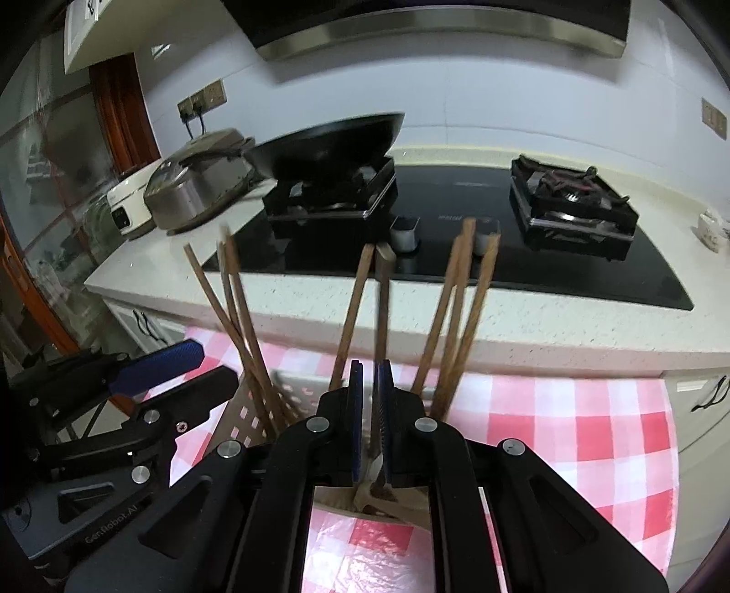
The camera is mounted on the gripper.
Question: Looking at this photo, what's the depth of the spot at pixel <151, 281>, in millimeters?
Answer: 465

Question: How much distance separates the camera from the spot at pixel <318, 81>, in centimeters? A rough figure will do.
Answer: 60

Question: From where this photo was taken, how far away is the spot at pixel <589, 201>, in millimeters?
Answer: 319

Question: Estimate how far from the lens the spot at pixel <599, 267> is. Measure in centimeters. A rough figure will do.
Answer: 28

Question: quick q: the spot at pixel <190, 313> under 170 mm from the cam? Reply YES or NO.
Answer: NO

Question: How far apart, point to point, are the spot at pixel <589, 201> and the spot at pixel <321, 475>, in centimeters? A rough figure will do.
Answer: 49

